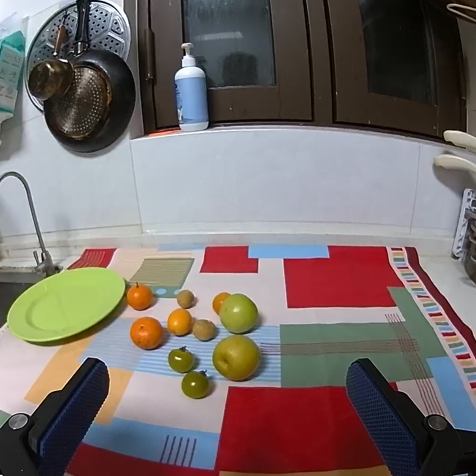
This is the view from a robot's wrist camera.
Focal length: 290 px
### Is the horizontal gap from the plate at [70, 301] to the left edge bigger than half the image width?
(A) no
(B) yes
A

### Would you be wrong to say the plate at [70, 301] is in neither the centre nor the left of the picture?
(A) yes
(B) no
A

